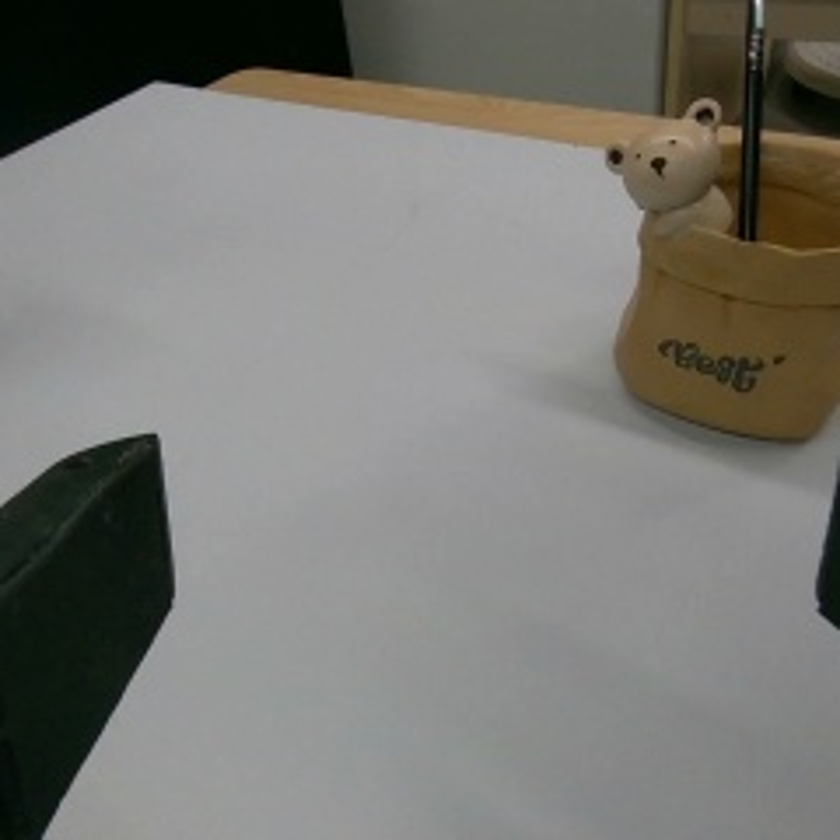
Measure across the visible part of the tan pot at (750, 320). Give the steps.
Physical size: about 9.8 cm
Edge pixels: (709, 426), (802, 147)
Apparent size = sqrt((802 - 709)^2 + (426 - 147)^2) = 294 px
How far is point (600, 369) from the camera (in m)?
0.300
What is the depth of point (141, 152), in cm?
54.1
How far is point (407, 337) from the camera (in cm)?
33.4
